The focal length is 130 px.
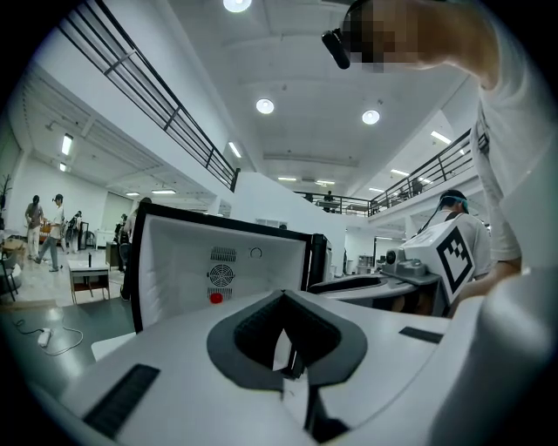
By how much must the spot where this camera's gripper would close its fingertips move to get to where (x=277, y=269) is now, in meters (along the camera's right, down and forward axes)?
(-0.022, 0.095, 0.322)

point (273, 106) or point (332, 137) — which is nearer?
point (273, 106)

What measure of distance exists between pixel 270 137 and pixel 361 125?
350.9 cm

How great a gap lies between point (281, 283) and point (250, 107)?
540.5 centimetres

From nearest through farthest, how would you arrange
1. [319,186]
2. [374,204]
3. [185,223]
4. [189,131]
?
[185,223] < [189,131] < [374,204] < [319,186]

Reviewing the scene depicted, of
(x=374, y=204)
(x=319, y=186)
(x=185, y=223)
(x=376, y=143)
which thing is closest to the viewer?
(x=185, y=223)

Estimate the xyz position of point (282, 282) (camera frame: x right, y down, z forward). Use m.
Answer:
(0.003, 0.179, 0.394)

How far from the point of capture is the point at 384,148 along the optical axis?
4.122 m

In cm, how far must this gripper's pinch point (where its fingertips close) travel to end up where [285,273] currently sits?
29.4

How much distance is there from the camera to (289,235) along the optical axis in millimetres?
330

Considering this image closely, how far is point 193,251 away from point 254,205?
4025 mm

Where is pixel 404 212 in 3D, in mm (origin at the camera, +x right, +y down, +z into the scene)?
(3753, -391, 3206)

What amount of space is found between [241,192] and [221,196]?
2.640ft

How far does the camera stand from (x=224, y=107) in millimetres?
2883

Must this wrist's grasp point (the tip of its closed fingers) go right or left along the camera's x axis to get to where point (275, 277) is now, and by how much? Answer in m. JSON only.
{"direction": "left", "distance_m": 0.032}

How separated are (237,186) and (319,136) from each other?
372.6cm

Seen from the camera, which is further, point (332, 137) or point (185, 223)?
point (332, 137)

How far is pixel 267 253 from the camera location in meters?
0.506

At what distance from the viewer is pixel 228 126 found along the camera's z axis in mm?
3620

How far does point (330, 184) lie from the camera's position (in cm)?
770.8

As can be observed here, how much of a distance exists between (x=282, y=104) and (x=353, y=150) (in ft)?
11.155

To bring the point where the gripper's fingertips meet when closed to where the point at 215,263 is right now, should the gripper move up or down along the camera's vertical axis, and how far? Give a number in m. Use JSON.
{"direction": "down", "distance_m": 0.076}

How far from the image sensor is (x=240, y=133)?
13.010 ft

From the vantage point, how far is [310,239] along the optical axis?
36.1 cm

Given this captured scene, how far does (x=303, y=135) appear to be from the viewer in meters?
4.621

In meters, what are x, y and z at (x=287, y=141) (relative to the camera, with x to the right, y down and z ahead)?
(0.228, -3.579, 5.058)

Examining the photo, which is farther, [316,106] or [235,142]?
[235,142]
